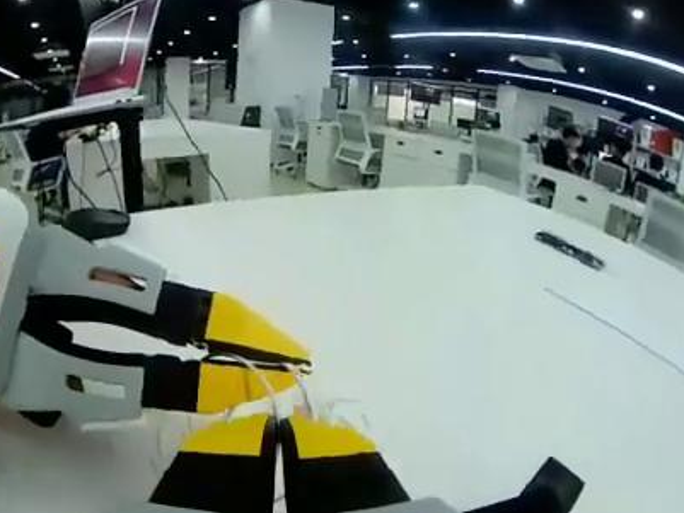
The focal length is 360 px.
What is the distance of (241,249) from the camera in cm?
43.1

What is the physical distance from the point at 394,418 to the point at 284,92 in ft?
17.25

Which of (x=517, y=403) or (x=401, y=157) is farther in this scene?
(x=401, y=157)

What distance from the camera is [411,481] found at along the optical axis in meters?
0.17

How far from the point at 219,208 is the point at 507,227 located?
0.56 m

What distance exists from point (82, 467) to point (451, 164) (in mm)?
2969

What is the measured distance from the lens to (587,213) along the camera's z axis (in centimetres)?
201.3

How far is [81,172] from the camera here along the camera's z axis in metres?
1.56

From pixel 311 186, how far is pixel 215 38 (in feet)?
11.65

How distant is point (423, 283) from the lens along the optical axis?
0.41m

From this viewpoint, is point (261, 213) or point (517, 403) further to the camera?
point (261, 213)

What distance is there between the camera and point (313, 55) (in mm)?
4835

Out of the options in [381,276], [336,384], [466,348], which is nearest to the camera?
[336,384]

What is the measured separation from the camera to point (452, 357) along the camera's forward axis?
0.933 ft

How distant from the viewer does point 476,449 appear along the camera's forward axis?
0.20m

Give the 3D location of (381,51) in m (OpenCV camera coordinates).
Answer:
(0.862, -3.748, 5.882)

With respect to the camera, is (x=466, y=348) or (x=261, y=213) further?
(x=261, y=213)

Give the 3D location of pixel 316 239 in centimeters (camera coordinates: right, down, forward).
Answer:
(-3.5, -2.3, 49.1)

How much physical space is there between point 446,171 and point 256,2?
4.12m

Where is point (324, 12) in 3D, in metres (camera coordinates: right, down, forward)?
(-0.098, -3.800, 4.705)

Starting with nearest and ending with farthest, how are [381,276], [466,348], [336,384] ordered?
[336,384], [466,348], [381,276]

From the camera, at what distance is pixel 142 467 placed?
0.15m

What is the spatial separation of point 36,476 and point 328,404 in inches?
7.38
